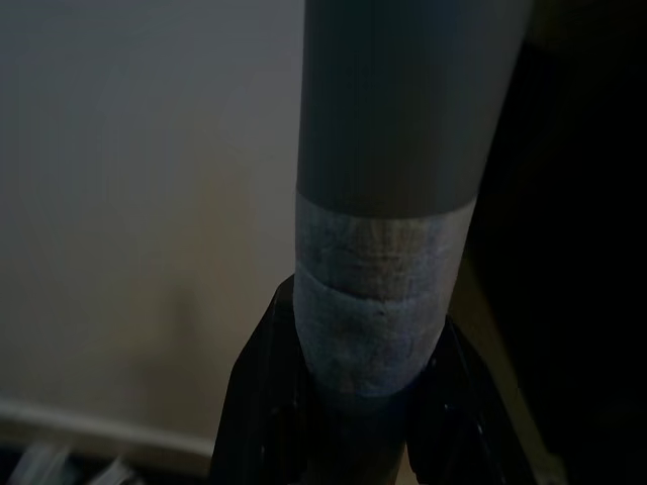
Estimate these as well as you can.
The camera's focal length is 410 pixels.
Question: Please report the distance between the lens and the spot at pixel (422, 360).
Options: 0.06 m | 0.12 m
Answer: 0.06 m

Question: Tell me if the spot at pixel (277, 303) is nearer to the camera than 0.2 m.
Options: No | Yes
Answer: Yes

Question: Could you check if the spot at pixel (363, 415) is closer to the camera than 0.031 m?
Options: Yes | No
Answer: No

